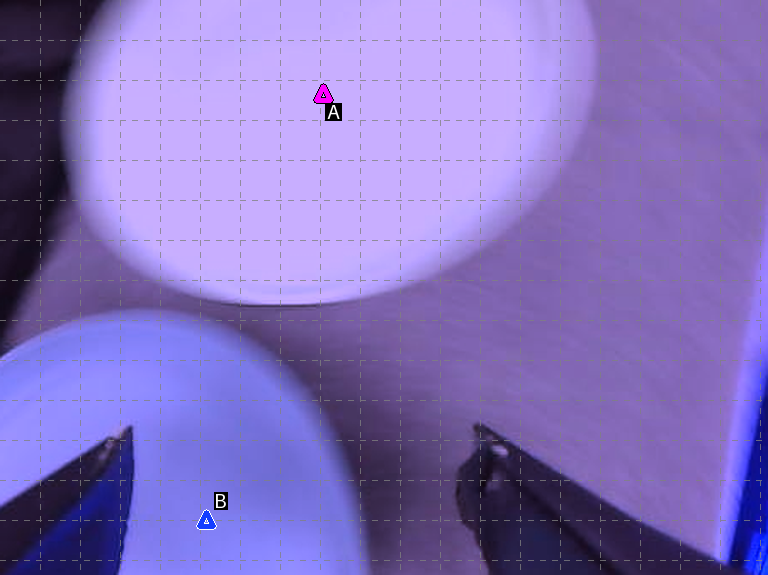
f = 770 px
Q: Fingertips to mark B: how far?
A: Estimated at 174 mm.
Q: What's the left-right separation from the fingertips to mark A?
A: Should be 9 mm right.
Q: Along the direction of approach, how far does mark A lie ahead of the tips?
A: 227 mm or so.
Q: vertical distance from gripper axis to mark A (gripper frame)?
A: Moving 38 mm up aligns it.
